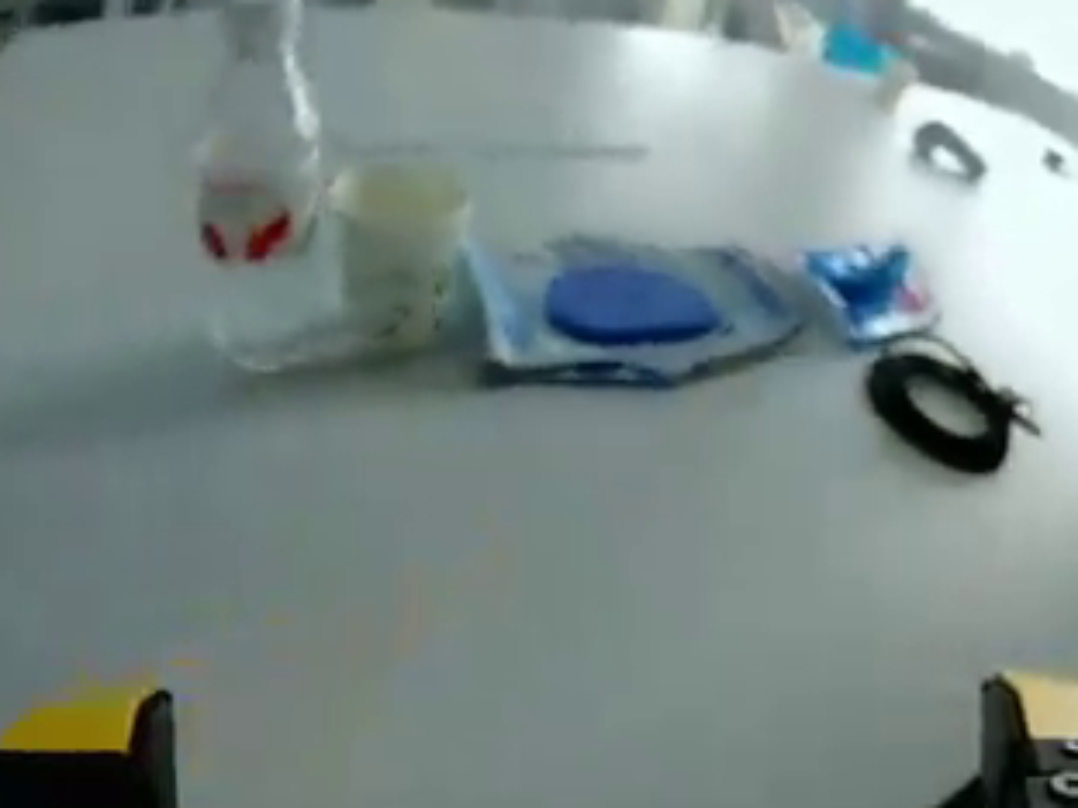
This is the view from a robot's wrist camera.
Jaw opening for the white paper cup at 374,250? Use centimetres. about 5.5 centimetres
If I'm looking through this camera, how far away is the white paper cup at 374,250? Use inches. about 12.7 inches
